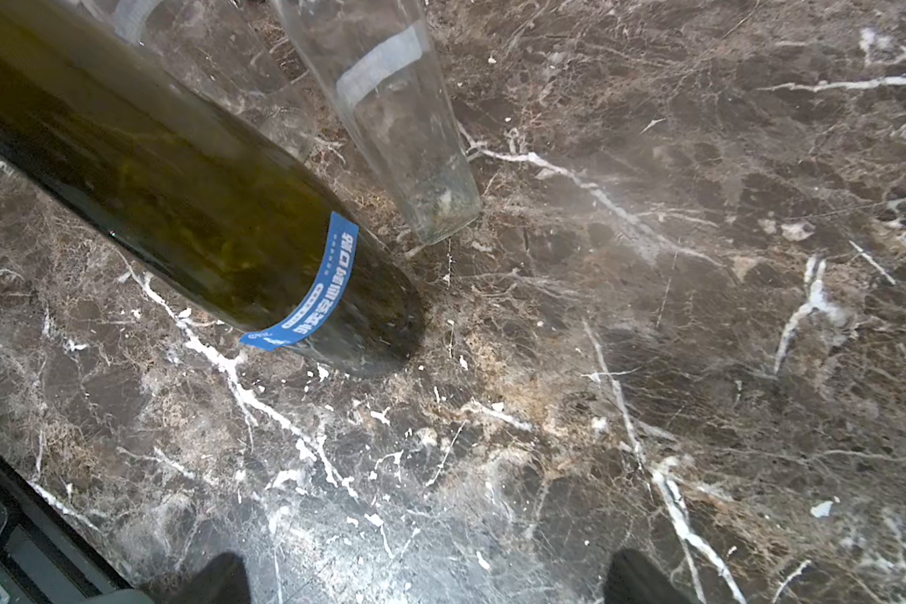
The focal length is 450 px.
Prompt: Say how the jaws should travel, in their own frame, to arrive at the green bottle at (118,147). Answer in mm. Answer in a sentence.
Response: My fingers reach the green bottle at (118,147) once I move 93mm to the left, 70mm up and 77mm forward.

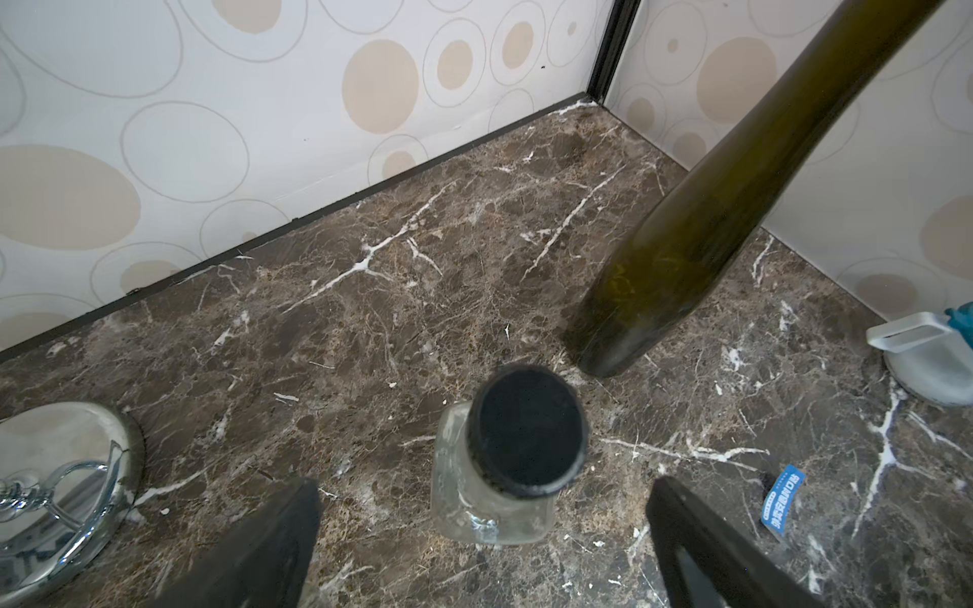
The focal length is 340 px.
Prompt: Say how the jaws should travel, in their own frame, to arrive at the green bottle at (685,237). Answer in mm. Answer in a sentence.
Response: My fingers reach the green bottle at (685,237) once I move 125mm to the right, 27mm up and 142mm forward.

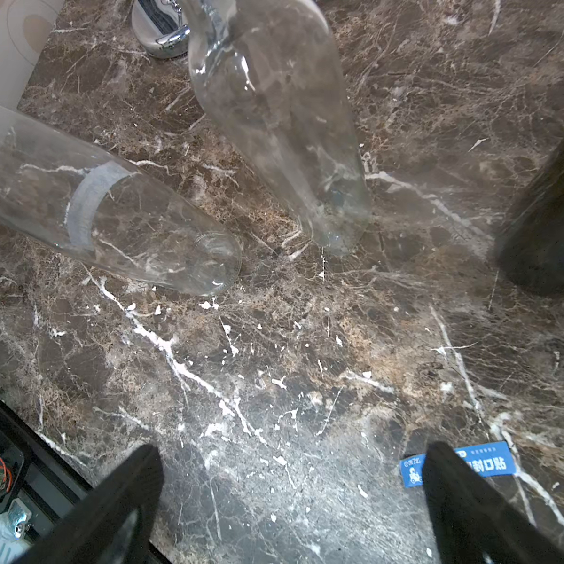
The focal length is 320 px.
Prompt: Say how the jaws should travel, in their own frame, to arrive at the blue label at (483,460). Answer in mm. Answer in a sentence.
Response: My fingers reach the blue label at (483,460) once I move 140mm to the right, 128mm down and 92mm forward.

